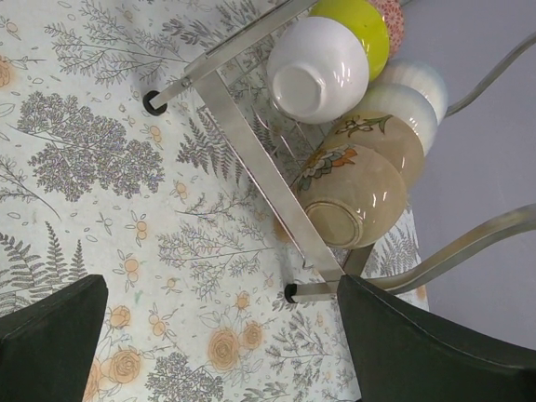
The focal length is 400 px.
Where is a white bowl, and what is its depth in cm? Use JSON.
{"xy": [316, 64], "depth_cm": 38.3}
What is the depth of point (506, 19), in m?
0.681
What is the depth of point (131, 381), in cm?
32.5
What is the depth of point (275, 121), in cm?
51.3
